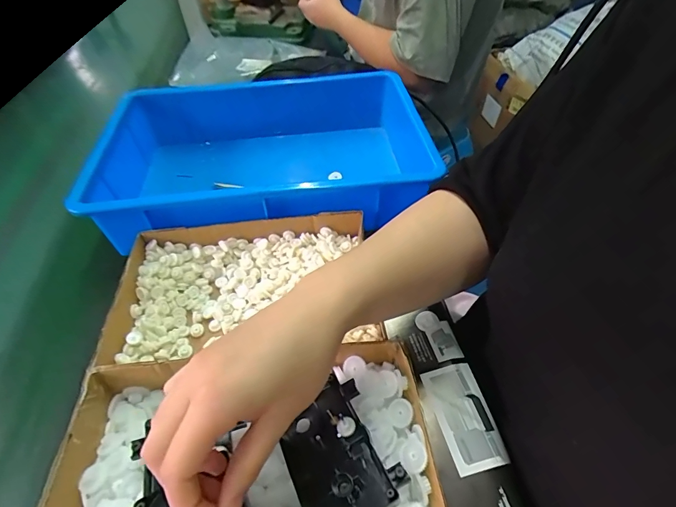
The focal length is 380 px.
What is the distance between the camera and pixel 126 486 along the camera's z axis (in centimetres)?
28.1

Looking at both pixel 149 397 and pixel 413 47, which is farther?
pixel 413 47

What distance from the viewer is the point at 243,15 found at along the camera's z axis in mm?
805

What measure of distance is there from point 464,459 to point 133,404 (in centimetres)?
28.2

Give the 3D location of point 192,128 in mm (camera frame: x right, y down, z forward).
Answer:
(-222, -189, 580)

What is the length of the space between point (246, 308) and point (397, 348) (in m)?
0.167

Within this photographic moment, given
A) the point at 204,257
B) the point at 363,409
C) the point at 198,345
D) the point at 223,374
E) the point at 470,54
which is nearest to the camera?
the point at 223,374

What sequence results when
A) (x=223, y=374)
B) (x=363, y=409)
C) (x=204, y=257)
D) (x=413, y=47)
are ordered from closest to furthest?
1. (x=223, y=374)
2. (x=363, y=409)
3. (x=204, y=257)
4. (x=413, y=47)

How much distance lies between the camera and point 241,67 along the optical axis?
70.5 centimetres

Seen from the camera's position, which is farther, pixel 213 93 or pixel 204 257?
pixel 213 93

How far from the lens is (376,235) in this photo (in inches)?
12.29

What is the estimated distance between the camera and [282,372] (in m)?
0.211

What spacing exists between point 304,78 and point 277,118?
73 mm

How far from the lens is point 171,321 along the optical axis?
387 millimetres

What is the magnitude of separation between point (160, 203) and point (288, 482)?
28.9 cm

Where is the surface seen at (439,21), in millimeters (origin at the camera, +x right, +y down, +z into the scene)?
(168, -381, 626)

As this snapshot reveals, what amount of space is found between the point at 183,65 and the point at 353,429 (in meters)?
0.691

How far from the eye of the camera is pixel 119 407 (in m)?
0.319

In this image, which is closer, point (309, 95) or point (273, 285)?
point (273, 285)

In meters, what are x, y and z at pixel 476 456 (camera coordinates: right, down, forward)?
(0.113, 0.165, 0.310)

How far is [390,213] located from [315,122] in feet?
0.799

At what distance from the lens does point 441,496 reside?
25.5 centimetres

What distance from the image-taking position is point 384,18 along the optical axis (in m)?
0.726
